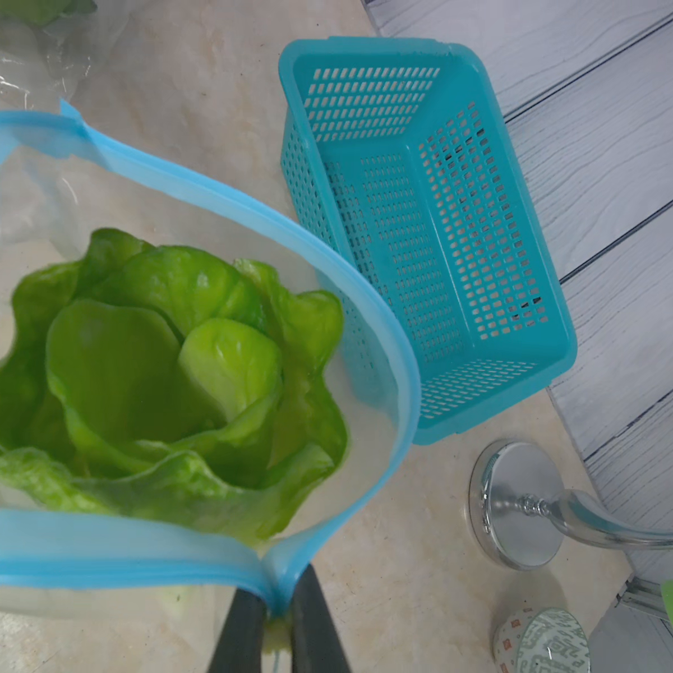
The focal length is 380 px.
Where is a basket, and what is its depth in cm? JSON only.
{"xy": [438, 233], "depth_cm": 47.7}
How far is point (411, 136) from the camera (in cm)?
46.5
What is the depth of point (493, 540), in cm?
42.1
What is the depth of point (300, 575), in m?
0.083
